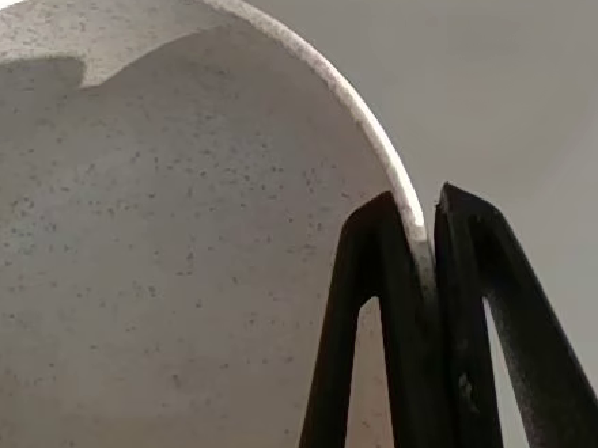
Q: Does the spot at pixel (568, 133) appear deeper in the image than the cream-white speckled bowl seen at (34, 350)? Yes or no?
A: Yes.
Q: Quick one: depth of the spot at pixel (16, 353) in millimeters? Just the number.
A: 181
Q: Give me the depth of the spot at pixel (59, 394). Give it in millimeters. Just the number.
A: 181
